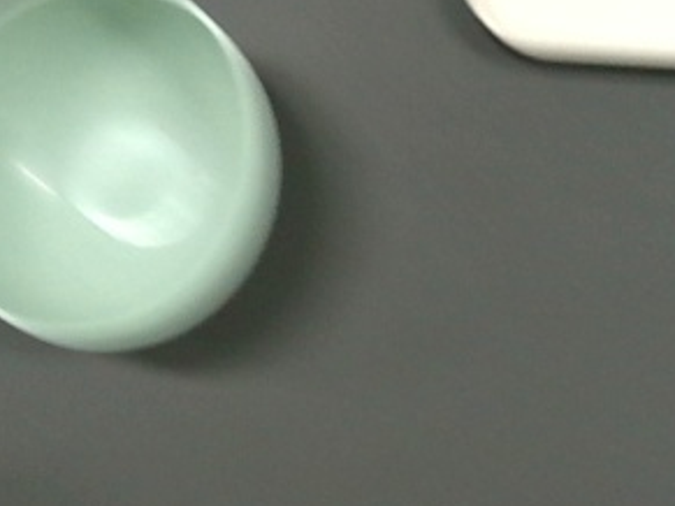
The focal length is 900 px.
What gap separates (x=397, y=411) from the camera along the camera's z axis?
0.366 m

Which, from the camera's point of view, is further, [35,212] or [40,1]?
[35,212]

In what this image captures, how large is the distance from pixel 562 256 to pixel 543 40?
0.278ft

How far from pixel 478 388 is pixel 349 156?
0.108m

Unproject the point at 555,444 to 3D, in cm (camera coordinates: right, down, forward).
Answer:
(8.8, 7.8, 35.8)

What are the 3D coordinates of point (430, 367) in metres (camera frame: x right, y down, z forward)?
(0.038, 0.047, 0.365)

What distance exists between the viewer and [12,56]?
1.168ft

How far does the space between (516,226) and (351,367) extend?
88 mm

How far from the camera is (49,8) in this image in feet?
1.144

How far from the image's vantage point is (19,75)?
362mm

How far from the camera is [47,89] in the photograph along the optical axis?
1.219 ft

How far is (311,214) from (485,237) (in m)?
0.071

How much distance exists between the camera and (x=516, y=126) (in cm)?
36.4

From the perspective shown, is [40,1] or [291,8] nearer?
[40,1]

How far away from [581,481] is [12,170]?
10.37 inches

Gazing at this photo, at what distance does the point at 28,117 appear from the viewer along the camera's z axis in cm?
37.2

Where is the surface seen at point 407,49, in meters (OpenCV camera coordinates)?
(0.028, -0.081, 0.370)

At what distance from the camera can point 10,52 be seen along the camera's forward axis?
35.5 centimetres

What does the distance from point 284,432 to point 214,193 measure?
102 mm

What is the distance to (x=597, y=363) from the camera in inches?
14.06
